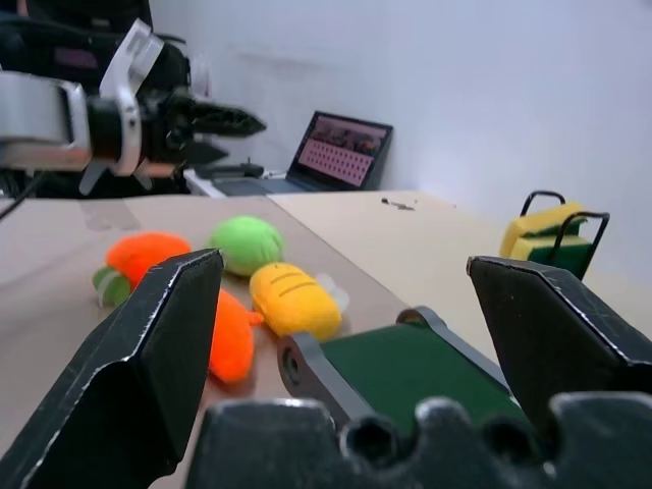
| the laptop near (x=338, y=151) range from camera | 1095 mm. |
| the toy near (x=138, y=259) range from camera | 353 mm. |
| the bee near (x=292, y=299) range from camera | 346 mm. |
| the spot at pixel (x=228, y=115) range from camera | 356 mm. |
